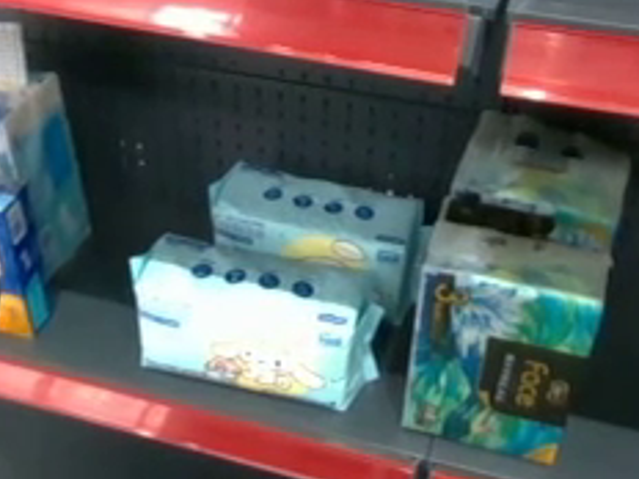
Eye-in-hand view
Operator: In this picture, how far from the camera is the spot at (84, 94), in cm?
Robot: Approx. 93.7 cm.
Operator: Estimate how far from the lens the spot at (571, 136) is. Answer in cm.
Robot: Approx. 81.1 cm.
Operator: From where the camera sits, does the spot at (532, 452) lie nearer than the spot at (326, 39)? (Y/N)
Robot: N.
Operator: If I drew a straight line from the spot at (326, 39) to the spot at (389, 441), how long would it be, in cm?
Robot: Approx. 37.9 cm.
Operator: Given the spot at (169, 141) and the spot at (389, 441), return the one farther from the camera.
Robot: The spot at (169, 141).
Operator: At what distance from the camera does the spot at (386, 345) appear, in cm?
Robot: Approx. 85.5 cm.
